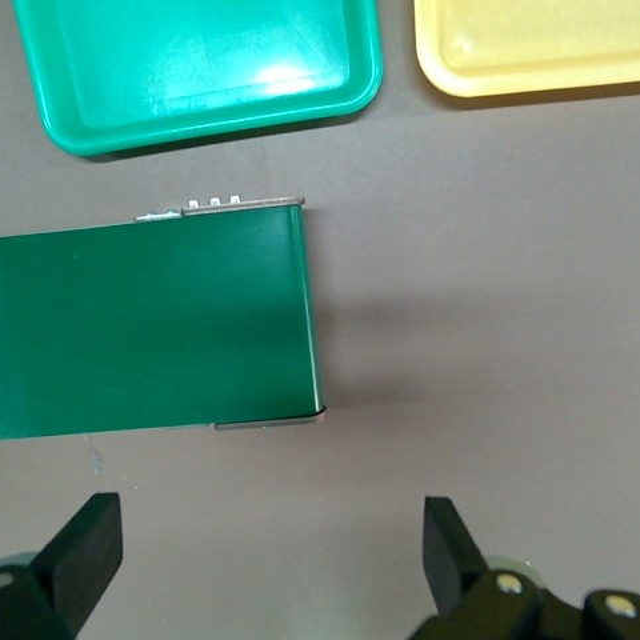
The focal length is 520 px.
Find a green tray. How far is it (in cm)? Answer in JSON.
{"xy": [128, 74], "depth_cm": 39.1}
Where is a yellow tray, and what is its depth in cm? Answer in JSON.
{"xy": [482, 47], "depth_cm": 37.7}
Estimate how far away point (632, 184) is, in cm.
39.5
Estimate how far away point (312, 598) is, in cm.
49.3
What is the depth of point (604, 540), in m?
0.467
